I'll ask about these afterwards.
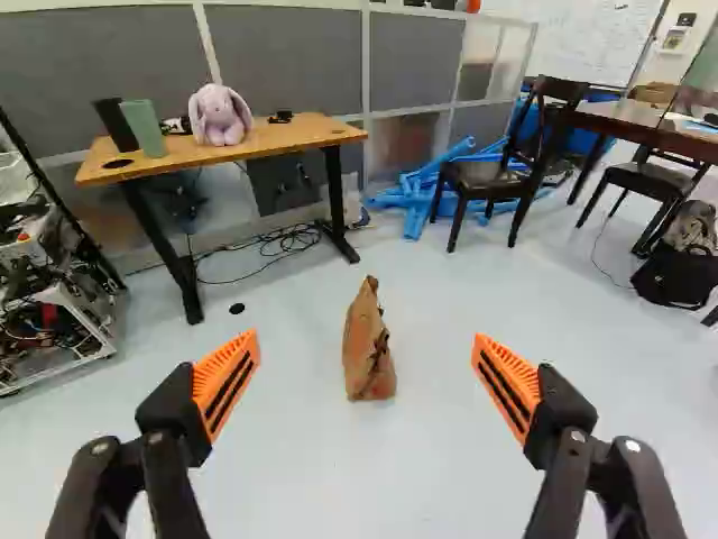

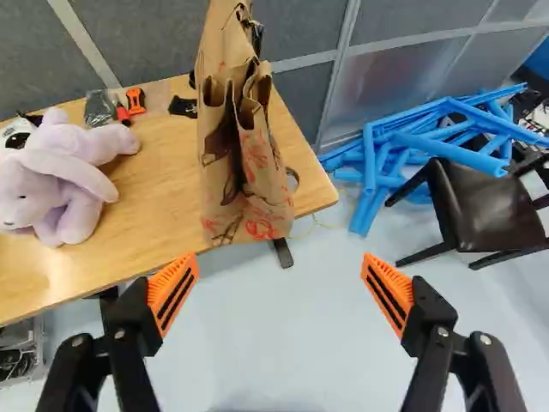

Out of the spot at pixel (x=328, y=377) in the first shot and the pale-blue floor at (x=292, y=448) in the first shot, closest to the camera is the pale-blue floor at (x=292, y=448) in the first shot.
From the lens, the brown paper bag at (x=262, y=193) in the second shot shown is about 0.27 metres away.
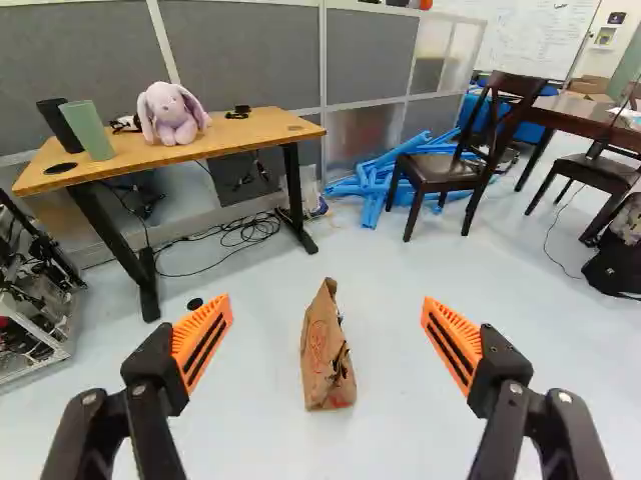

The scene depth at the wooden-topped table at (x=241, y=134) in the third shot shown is 0.99 metres.
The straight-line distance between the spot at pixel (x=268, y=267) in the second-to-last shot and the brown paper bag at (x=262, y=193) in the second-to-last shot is 0.90 metres.
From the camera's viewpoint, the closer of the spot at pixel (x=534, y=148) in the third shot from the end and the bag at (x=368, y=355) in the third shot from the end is the bag at (x=368, y=355) in the third shot from the end.
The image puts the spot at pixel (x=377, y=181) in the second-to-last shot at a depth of 1.15 metres.
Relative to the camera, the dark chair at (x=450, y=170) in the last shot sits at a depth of 1.43 metres.
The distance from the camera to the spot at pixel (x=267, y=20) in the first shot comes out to 1.28 metres.
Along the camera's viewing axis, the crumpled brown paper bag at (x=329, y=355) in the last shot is 0.77 metres out.
